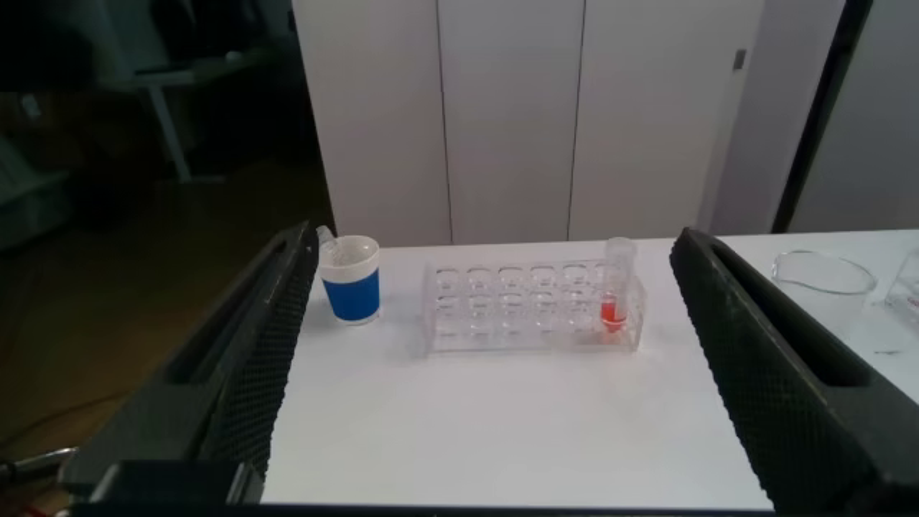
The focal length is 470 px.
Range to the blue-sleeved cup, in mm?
537
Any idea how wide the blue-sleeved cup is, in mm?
63
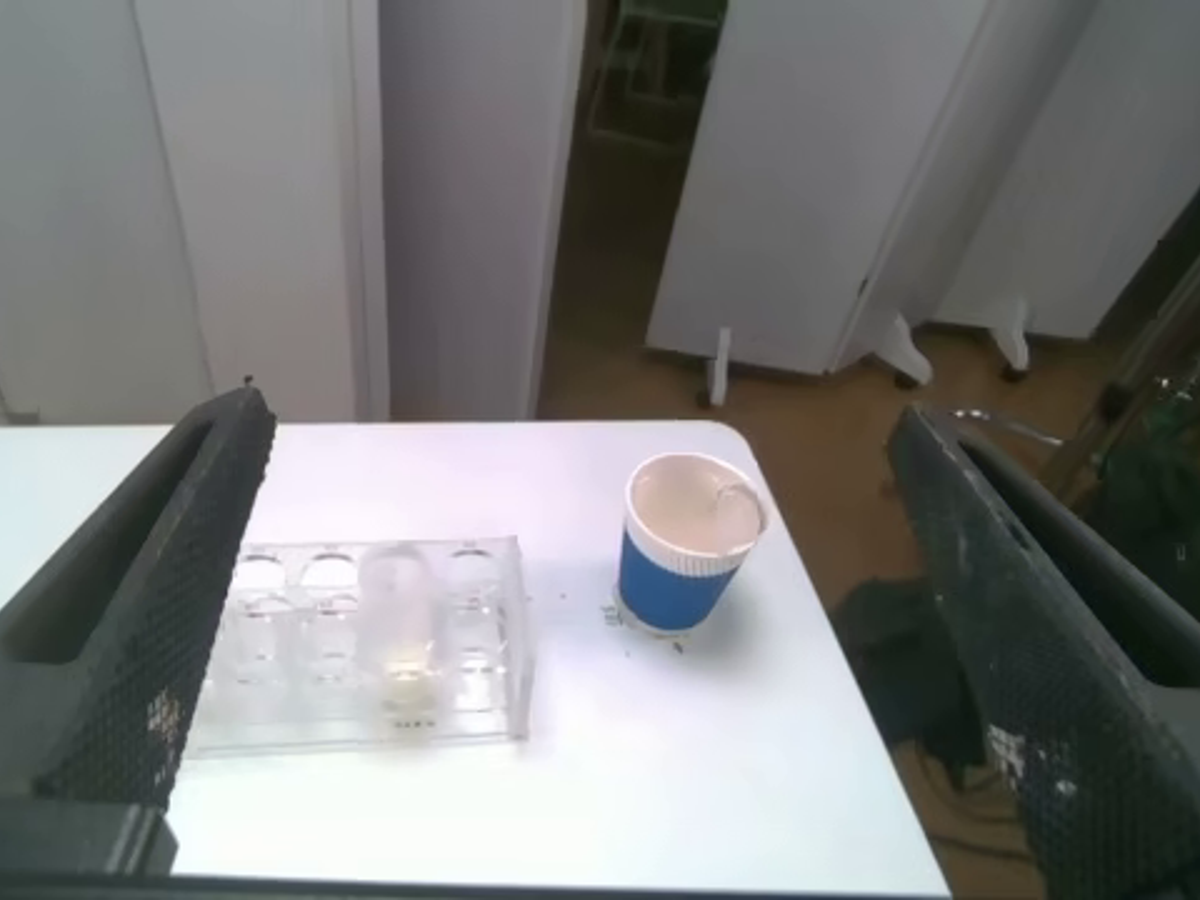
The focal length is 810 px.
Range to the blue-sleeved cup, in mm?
451
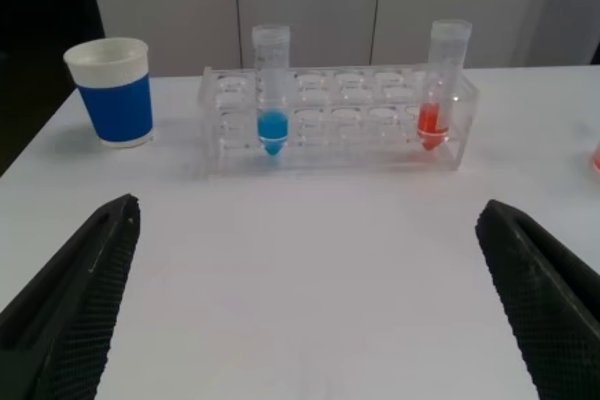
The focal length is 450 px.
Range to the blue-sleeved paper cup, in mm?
436
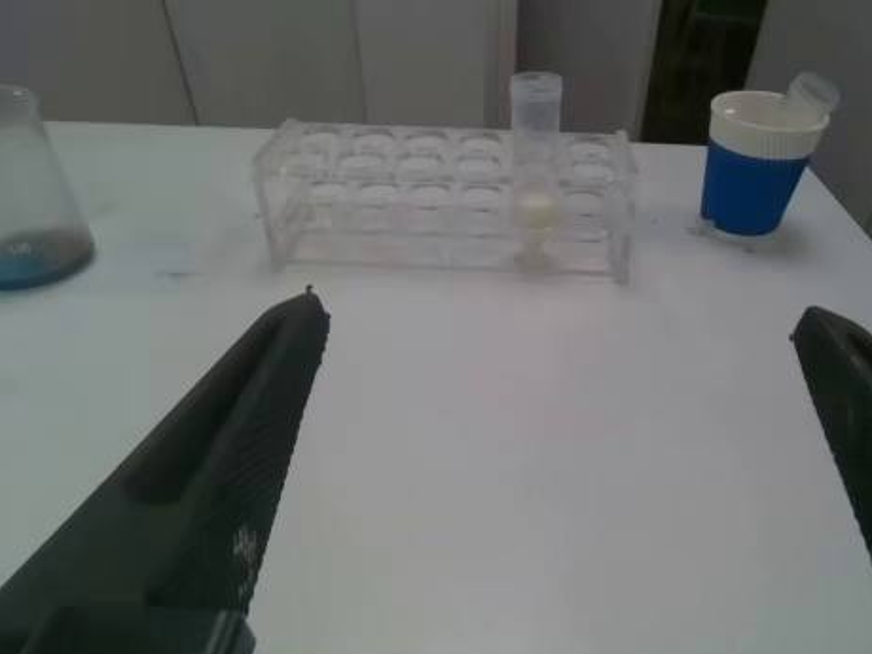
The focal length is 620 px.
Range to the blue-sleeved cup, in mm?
395
